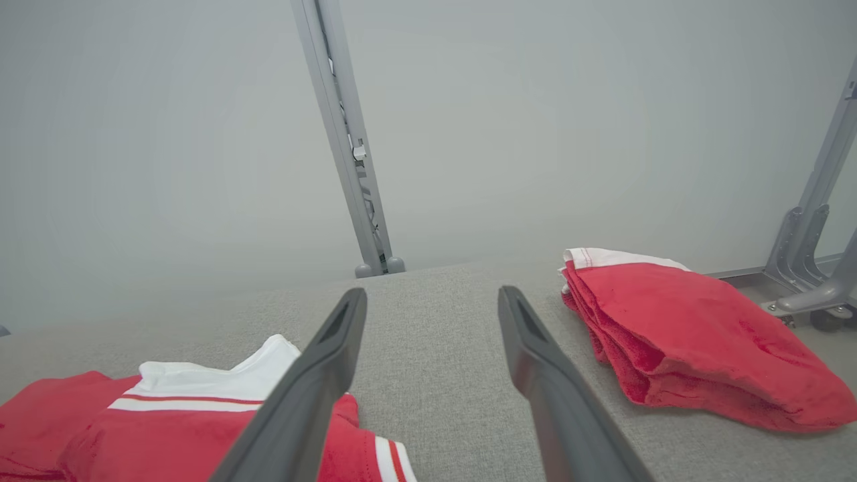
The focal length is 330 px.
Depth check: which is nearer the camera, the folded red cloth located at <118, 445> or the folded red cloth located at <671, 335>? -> the folded red cloth located at <118, 445>
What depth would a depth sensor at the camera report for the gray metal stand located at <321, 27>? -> 54.9 centimeters
